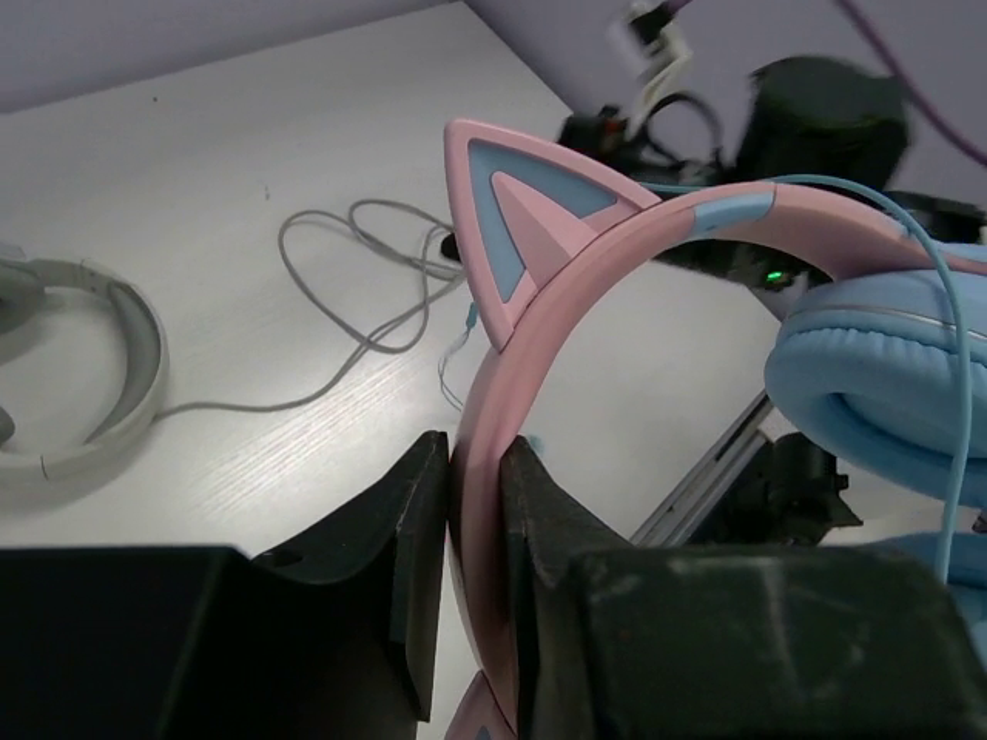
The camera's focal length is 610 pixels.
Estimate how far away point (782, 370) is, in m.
0.18
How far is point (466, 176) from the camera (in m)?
0.14
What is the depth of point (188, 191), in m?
0.60
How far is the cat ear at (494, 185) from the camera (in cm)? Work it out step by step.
Actual size ≈ 4.0 cm
Edge pixels: (445, 133), (567, 262)
Size in the image = sqrt((567 - 445)^2 + (262 - 133)^2) = 178 px
Distance from the camera = focal length * actual size / size in the image = 610 * 4.0 / 178 = 13.7 cm
